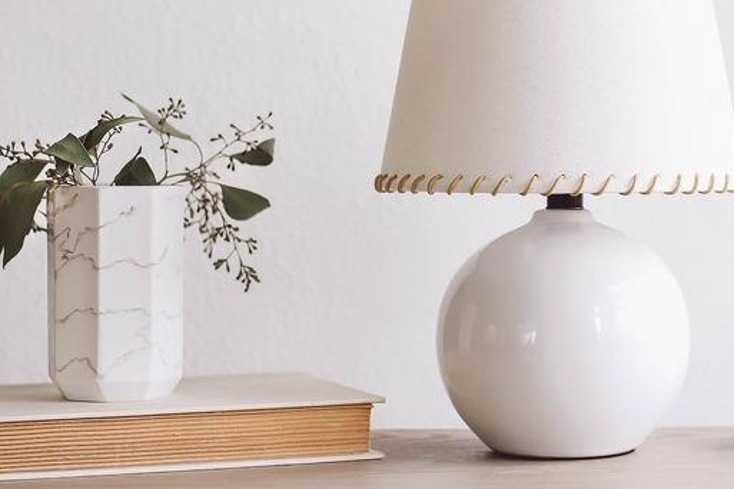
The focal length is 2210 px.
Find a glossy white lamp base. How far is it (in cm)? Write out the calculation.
Location: (564, 339)
Opposite edges: (444, 373), (684, 305)
Size in pixels = √((684 − 444)² + (373 − 305)²) = 249 px
Physical size ≈ 13.2 cm
Depth = focal length × physical size ÷ size in pixels = 2210 × 13.2 ÷ 249 = 117.2 cm
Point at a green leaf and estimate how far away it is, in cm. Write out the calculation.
Location: (158, 120)
Opposite edges: (120, 95), (191, 139)
Size in pixels = √((191 − 120)² + (139 − 95)²) = 84 px
Physical size ≈ 4.5 cm
Depth = focal length × physical size ÷ size in pixels = 2210 × 4.5 ÷ 84 = 118.4 cm
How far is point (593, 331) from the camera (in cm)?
116.0
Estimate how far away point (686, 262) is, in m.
1.452
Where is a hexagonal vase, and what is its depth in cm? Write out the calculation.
Location: (113, 290)
Opposite edges: (113, 399), (116, 188)
Size in pixels = √((116 − 113)² + (399 − 188)²) = 211 px
Physical size ≈ 11.2 cm
Depth = focal length × physical size ÷ size in pixels = 2210 × 11.2 ÷ 211 = 117.3 cm
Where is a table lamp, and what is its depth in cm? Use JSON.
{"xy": [564, 126], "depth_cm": 113.2}
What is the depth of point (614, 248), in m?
1.190
